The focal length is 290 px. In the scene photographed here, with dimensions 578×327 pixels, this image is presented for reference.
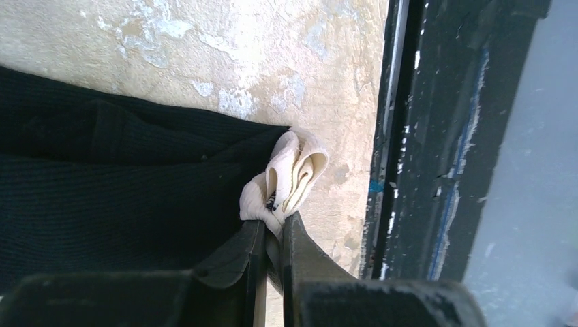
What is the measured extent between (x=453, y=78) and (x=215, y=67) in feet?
0.52

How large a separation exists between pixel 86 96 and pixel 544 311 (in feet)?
2.10

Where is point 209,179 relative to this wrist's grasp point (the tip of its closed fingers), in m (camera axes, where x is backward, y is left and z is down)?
(0.015, 0.030, -0.018)

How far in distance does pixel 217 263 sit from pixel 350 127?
0.12m

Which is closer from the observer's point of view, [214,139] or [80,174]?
[80,174]

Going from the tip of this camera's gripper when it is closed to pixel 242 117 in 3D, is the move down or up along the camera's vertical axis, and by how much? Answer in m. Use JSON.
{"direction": "up", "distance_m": 0.047}

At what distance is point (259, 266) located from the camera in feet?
0.26

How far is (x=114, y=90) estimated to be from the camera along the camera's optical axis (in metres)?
0.12

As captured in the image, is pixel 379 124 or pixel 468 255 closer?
pixel 379 124

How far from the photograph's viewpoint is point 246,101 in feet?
0.46

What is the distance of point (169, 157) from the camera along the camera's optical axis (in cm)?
12.6

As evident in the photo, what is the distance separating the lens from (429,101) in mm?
194

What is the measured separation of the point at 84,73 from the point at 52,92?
0.01 metres

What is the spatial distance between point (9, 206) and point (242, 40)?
108 mm

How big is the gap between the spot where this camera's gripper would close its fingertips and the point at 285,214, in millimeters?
25

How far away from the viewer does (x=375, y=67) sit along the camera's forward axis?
17.1cm

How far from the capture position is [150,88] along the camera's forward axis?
4.75 inches

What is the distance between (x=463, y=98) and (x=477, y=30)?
0.04 metres

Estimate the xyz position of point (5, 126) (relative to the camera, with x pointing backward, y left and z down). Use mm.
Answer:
(-101, 100, -13)

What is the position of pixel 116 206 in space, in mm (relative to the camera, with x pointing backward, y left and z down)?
(-117, 71, 17)

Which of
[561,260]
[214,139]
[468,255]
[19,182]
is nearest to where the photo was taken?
[19,182]

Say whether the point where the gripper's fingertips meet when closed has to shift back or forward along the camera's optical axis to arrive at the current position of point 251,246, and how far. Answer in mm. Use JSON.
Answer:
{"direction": "back", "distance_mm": 55}

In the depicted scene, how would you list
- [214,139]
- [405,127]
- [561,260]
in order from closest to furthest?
[214,139]
[405,127]
[561,260]

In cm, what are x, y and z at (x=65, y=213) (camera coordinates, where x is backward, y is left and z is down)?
(-10.9, 8.5, 1.8)

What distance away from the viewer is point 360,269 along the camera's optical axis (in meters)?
0.23

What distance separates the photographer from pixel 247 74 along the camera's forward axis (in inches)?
5.42

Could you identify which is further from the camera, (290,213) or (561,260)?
(561,260)
